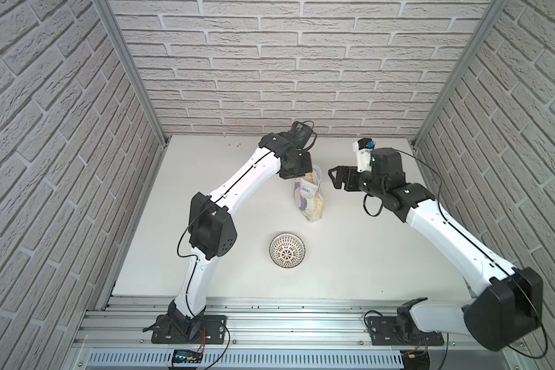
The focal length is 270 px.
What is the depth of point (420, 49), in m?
0.935
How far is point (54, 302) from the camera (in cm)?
66.2
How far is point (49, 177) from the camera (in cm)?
63.8
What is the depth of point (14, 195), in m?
0.552
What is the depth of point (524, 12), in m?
0.733
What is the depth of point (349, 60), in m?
0.967
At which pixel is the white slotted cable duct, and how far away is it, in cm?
(160, 358), 71.0 cm
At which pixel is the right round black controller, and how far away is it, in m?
(416, 363), 0.702 m
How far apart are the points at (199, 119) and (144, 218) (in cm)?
46.4
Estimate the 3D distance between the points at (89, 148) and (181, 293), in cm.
49.5
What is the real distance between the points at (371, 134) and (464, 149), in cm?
37.5
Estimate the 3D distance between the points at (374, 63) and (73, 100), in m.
0.956
